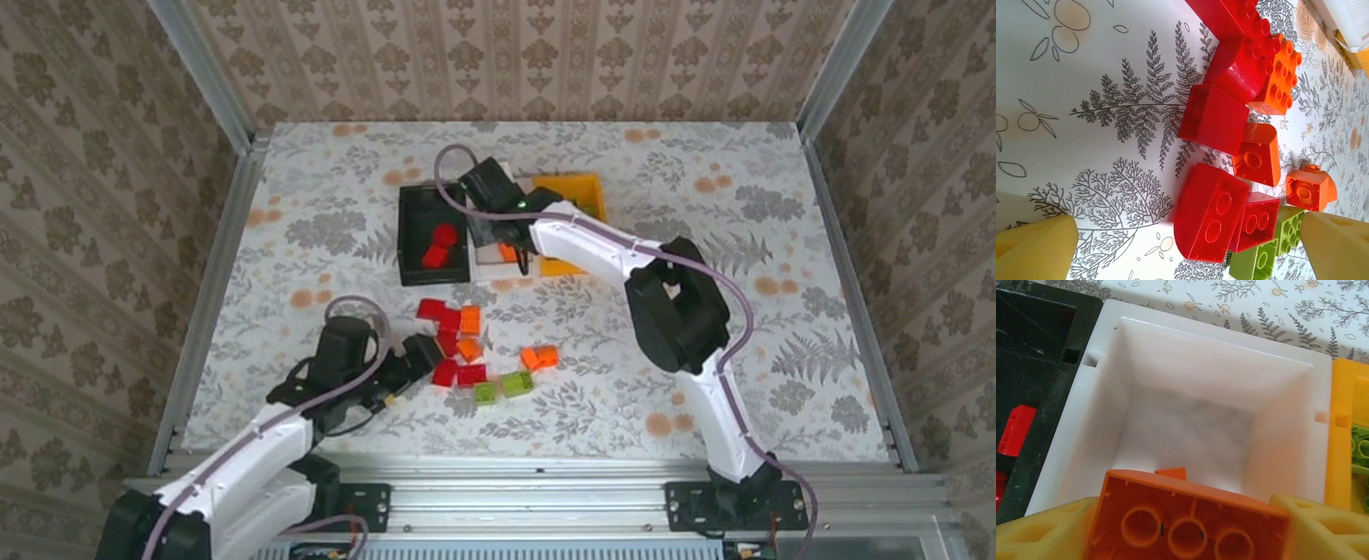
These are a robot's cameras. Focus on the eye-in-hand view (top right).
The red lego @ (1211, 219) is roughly 4 centimeters across.
